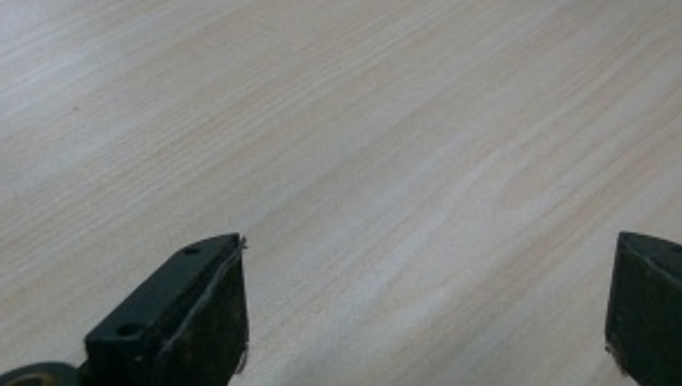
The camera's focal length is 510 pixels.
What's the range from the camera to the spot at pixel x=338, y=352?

12.4 cm.

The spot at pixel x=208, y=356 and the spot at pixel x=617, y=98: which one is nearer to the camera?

The spot at pixel x=208, y=356.

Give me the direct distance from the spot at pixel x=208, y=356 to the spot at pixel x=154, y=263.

6.8 cm.

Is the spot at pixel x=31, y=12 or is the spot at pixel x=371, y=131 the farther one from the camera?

The spot at pixel x=31, y=12.

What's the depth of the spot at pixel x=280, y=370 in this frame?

12.3 cm.

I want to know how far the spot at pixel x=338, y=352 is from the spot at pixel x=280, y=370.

1.5 cm.

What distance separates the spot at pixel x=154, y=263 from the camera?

14.1 cm.

